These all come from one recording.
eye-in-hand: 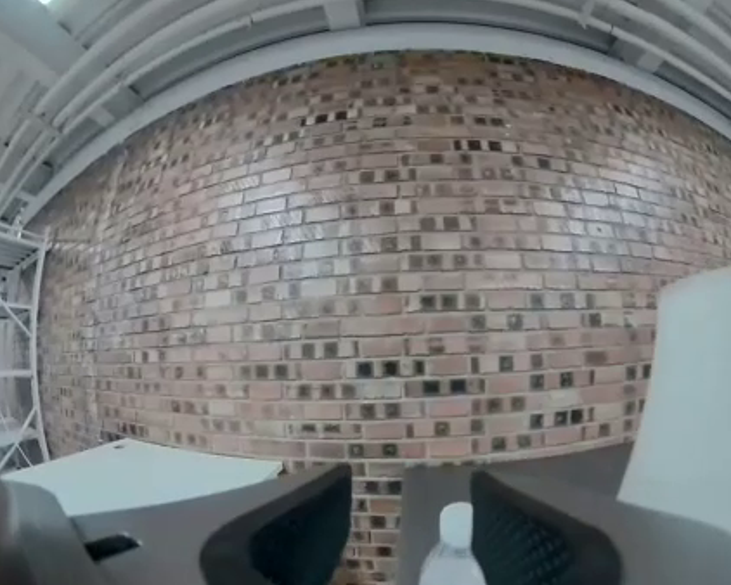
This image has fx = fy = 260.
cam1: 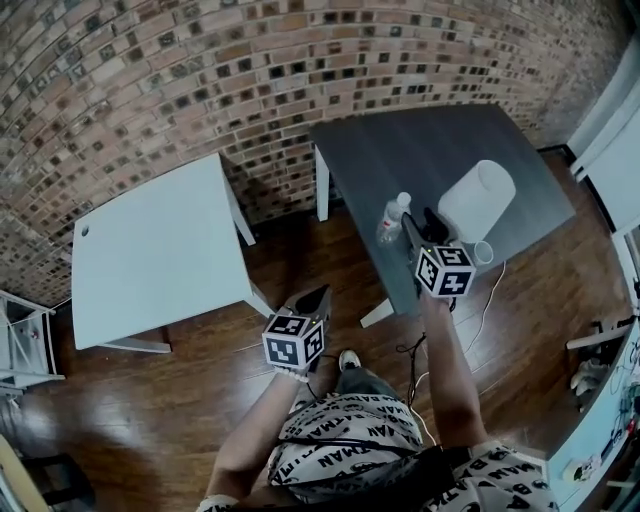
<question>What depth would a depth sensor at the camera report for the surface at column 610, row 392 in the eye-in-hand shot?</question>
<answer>55.8 cm</answer>
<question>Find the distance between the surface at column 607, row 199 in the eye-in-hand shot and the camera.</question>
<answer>68.9 cm</answer>
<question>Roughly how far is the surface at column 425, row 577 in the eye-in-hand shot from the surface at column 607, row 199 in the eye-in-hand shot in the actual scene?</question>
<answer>113.5 cm</answer>
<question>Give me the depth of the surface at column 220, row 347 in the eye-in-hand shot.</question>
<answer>82.3 cm</answer>
